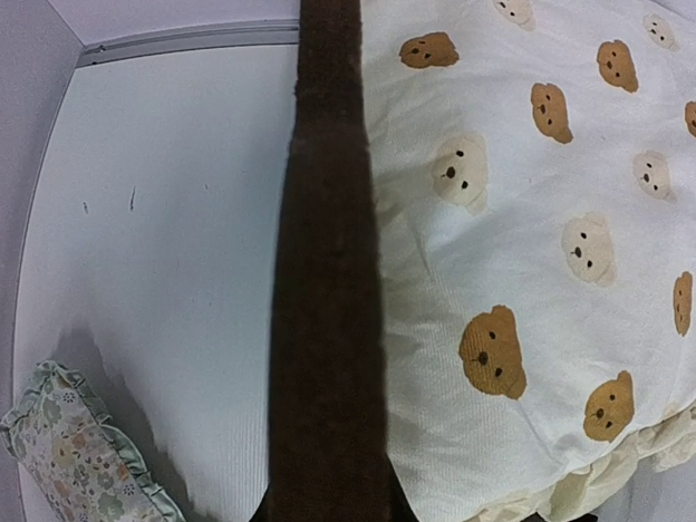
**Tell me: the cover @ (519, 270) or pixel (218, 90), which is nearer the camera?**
Going with the cover @ (519, 270).

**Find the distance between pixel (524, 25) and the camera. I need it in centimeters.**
19.6 cm.

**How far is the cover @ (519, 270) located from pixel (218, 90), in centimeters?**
Around 34.5 cm, point to point.

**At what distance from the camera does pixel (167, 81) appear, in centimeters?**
It's 36.1 cm away.

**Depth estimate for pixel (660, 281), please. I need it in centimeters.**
Approximately 16.5 cm.

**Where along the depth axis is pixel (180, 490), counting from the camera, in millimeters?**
289 mm, roughly.

